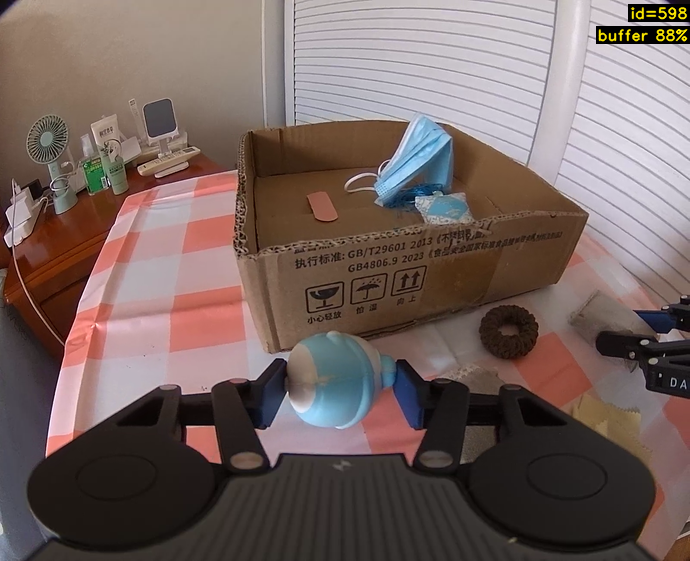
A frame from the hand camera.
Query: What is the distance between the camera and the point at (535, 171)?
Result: 40.4 centimeters
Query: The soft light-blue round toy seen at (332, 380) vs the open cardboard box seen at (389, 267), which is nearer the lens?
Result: the soft light-blue round toy
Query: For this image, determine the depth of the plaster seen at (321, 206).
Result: 29.1 centimeters
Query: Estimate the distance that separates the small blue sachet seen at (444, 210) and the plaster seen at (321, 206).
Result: 11.2 centimeters
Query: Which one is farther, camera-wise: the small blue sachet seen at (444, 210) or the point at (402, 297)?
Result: the small blue sachet seen at (444, 210)
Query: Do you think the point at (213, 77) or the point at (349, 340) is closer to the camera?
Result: the point at (349, 340)
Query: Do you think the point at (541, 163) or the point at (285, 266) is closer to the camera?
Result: the point at (285, 266)
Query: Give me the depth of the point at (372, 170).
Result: 37.9 centimeters
